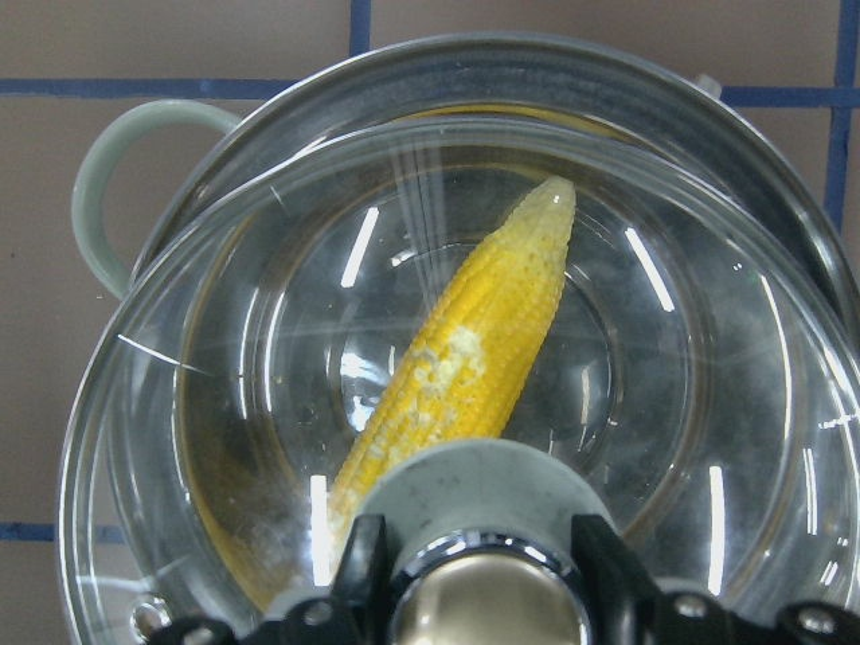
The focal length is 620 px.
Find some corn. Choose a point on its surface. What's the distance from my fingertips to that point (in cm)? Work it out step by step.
Where the fingertips would meet: pixel (480, 551), depth: about 16.0 cm
Corn: pixel (458, 379), depth: about 23.0 cm
Ahead = object depth - fingertip depth = 23.0 - 16.0 = 7.0 cm
Right of the fingertips: about -0.3 cm
Down from the fingertips: about -3.7 cm
Total distance = sqrt(ahead^2 + right^2 + down^2) = sqrt(7.0^2 + (-0.3)^2 + (-3.7)^2) = 7.9 cm
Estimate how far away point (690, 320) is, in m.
0.249
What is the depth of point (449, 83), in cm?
18.5
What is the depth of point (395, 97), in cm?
18.6
